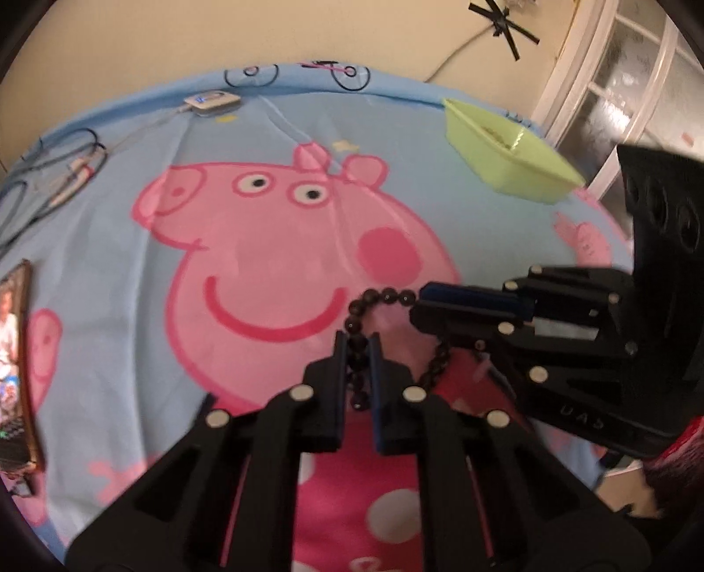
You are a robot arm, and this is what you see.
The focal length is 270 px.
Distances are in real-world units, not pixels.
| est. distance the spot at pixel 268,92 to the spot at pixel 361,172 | 24.3cm |
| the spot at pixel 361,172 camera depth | 21.8cm |
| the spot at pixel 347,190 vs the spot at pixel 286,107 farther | the spot at pixel 286,107 |
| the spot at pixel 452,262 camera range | 17.6cm |
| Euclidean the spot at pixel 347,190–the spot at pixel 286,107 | 19.2cm |
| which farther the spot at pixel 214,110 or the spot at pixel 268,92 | the spot at pixel 268,92 |
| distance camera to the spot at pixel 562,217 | 26.9cm |
